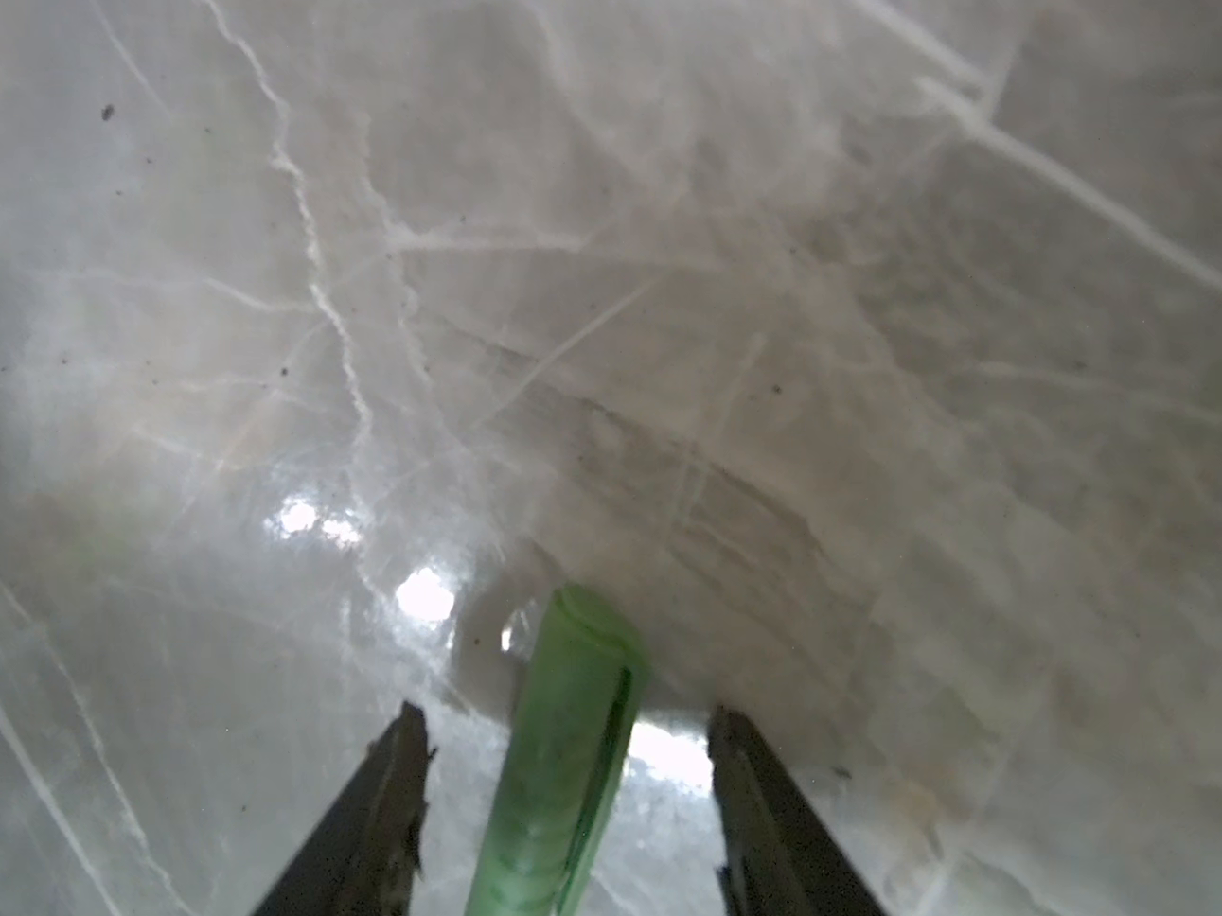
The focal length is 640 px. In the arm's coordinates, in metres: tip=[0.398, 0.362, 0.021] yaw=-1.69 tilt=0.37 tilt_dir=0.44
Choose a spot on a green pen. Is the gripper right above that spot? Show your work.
Green pen: pixel (586, 674)
Spot straight below the gripper: (555, 754)
Error right in the picture ≈ 0.006 m
Error up in the picture ≈ 0.013 m
Picture right, in the arm's axes = (cos(yaw), sin(yaw)) = (cos(-1.69), sin(-1.69)) = (-0.119, -0.993)
Picture up, in the arm's axes = (-sin(yaw), cos(yaw)) = (0.993, -0.119)
Move = error right × picture right + error up × picture up = 0.006 × (-0.119, -0.993) + 0.013 × (0.993, -0.119) = (0.012, -0.008) m
New position = tip + move = (0.398, 0.362) + (0.012, -0.008) = (0.410, 0.354) m
Length of the move = √(0.012² + (-0.008)²) = 0.014 m
Lined up (within 0.02 m)? 0.014 < 0.02, so yes
